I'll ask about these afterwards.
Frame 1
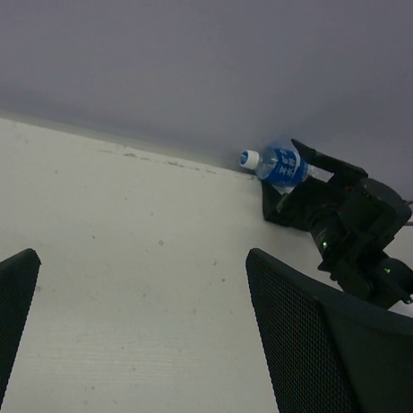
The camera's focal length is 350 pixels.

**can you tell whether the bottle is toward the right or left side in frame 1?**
right

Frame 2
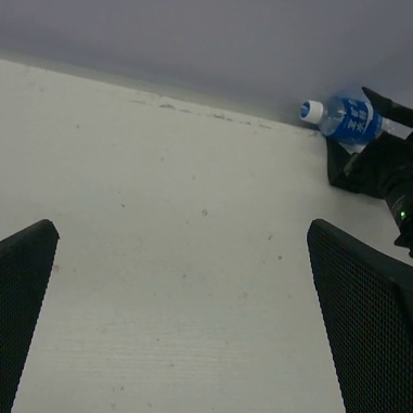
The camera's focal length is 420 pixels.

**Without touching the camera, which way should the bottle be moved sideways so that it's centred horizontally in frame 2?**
left

